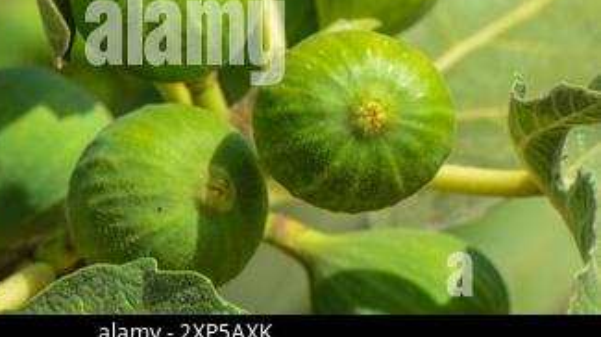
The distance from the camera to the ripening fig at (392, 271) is 49 cm.
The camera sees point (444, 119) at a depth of 43 cm.
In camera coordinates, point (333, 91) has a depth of 43 cm.
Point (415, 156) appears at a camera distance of 43 cm.
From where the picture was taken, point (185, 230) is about 42 cm away.
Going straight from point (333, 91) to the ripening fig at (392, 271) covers 7 cm.
